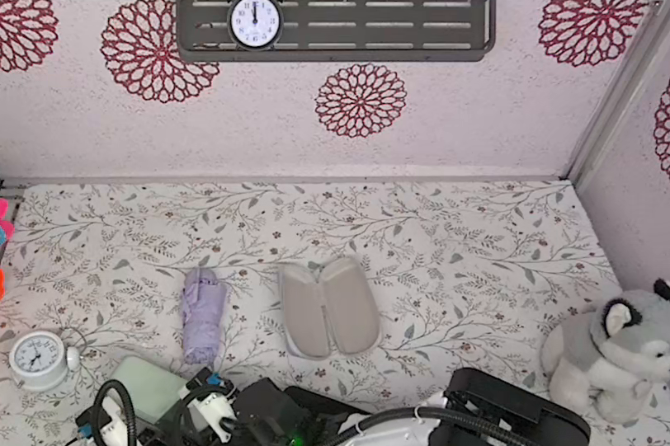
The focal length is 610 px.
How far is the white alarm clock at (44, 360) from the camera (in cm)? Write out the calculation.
Actual size ≈ 9.3 cm
Endpoints: (44, 330), (44, 391)
Size in the image = 391 - 330 = 61 px
Distance from the camera = focal length × actual size / size in the image = 610 × 9.3 / 61 = 93.0 cm
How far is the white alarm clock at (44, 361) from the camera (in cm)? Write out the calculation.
Actual size ≈ 10.9 cm
Endpoints: (7, 361), (81, 361)
Size in the image = 81 - 7 = 74 px
Distance from the camera = focal length × actual size / size in the image = 610 × 10.9 / 74 = 89.9 cm
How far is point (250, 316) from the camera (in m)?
1.048
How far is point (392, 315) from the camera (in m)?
1.045
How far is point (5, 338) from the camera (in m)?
1.018
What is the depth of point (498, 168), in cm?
127.7
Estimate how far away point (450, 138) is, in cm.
122.1
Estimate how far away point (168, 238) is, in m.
1.151
